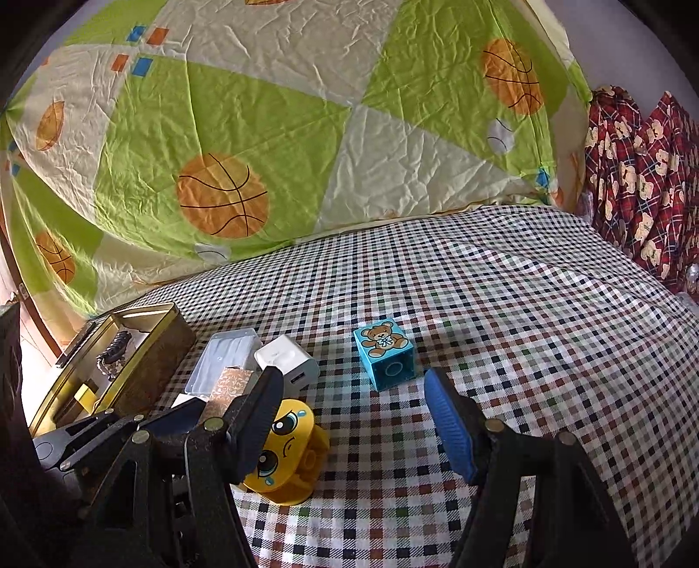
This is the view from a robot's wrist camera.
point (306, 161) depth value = 36.3 cm
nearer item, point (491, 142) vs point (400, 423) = Point (400, 423)
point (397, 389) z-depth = 18.2 cm
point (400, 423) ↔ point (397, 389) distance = 2.8 cm
